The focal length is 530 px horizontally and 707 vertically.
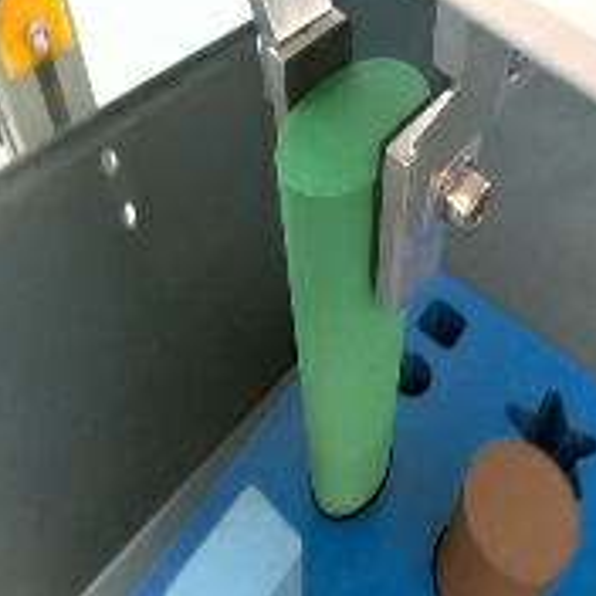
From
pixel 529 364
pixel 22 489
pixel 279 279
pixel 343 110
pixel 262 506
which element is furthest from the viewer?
pixel 279 279

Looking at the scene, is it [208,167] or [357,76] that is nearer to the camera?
[357,76]

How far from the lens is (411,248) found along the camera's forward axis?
0.416 feet

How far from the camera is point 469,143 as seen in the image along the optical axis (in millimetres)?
112

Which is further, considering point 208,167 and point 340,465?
point 208,167

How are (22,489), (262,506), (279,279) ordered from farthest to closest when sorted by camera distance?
(279,279)
(22,489)
(262,506)

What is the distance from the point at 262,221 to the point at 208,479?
0.11 meters

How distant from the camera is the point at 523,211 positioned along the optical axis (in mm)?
337

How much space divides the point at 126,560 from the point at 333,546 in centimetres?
11.6

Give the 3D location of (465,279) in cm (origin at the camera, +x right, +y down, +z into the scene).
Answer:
(11.6, -1.0, 35.8)

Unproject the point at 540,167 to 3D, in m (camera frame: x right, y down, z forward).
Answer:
(0.156, -0.063, 0.332)

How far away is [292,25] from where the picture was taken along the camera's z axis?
5.24 inches

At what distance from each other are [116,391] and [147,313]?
0.03m

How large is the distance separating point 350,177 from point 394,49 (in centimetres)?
22.9

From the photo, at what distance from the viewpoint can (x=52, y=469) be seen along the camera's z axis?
0.783 feet

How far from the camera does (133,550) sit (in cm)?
27.4

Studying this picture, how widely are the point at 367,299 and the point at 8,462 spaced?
17.0cm

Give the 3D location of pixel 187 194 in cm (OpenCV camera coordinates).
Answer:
(-5.2, -3.6, 25.6)

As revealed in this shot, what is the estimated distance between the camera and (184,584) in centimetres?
16.6

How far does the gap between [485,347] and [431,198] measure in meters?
0.18

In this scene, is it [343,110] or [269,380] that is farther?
[269,380]

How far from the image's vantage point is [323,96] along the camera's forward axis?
136mm

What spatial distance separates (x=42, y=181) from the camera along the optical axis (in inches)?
8.29
